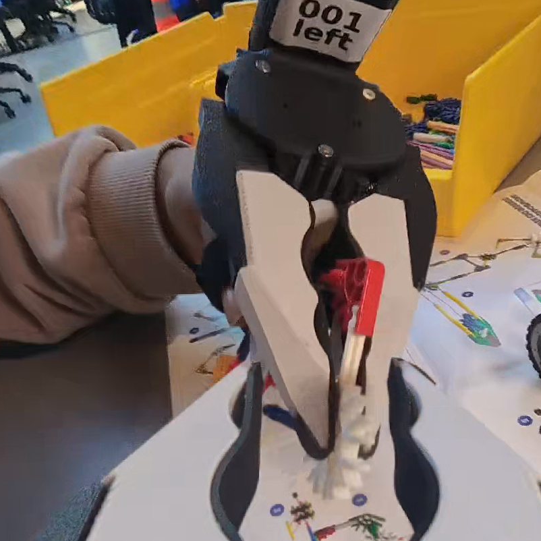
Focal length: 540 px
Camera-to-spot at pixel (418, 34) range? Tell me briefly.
I'd estimate 62.8 cm.

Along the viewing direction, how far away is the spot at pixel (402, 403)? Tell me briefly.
Somewhere near 11.7 cm.

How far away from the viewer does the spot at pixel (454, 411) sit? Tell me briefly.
10.5 cm.

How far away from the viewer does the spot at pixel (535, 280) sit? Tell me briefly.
Looks like 32.6 cm.

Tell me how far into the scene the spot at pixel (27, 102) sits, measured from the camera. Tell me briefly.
I'd estimate 480.6 cm.

